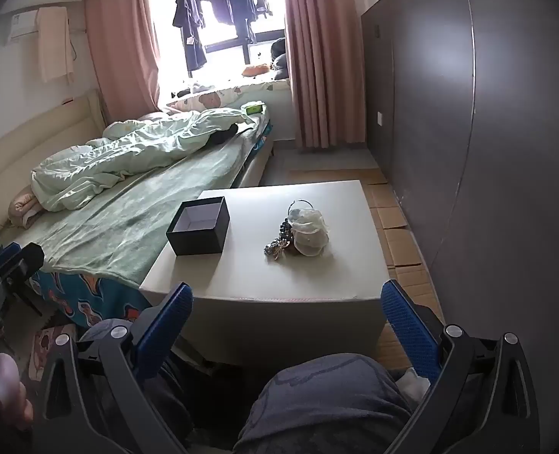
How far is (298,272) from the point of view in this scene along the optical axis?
382 mm

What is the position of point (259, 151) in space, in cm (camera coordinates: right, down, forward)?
(-13.1, -47.5, 143.1)

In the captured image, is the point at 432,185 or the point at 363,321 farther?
the point at 432,185

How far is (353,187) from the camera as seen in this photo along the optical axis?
1.853 feet

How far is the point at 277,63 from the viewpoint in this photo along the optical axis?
167.3cm

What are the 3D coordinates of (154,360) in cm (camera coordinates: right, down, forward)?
(-4.8, 5.1, 7.0)

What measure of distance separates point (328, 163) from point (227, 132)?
95.0cm

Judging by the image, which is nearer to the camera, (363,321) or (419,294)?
(363,321)

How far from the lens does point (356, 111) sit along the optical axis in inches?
66.62

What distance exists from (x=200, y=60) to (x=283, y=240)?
253.8 cm

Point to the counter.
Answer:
(247,278)

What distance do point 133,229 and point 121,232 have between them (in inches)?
1.89

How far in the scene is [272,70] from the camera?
222.6 cm

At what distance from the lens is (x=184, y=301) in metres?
0.102

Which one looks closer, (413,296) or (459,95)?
(459,95)

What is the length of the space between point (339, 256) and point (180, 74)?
3099 millimetres

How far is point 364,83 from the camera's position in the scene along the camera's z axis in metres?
1.541

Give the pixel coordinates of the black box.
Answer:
(199, 226)

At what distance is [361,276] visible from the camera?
349 mm
